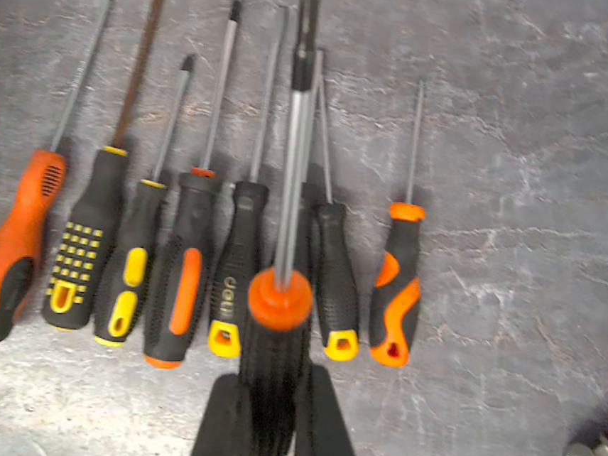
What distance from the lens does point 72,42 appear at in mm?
271

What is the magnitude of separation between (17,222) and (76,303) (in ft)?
0.177

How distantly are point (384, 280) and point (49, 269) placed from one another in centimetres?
19.2

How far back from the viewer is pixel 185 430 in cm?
28.7

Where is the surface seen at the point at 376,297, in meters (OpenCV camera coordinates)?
(0.037, 0.032, 0.269)

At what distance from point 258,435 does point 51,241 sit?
0.225 m

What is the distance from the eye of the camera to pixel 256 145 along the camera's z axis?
278mm

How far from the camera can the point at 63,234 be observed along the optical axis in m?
0.277

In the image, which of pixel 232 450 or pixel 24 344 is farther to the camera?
pixel 24 344

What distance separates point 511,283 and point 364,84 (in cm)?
13.6

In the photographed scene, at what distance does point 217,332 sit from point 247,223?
5.5 centimetres

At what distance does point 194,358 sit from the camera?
0.935 ft

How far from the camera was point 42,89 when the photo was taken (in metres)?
0.272

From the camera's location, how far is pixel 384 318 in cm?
26.5

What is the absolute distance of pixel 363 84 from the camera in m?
0.282

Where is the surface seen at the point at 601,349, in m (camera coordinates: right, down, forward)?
(0.164, 0.060, 0.297)

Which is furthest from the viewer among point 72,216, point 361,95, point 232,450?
point 361,95

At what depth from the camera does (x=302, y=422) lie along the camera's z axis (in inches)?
3.61

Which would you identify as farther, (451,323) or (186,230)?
(451,323)

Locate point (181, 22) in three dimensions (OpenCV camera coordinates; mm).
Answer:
(-77, -119, 275)

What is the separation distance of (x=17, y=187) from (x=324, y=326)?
0.641ft

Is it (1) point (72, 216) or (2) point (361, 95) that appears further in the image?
(2) point (361, 95)

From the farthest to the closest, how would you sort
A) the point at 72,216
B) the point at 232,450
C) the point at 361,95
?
the point at 361,95, the point at 72,216, the point at 232,450
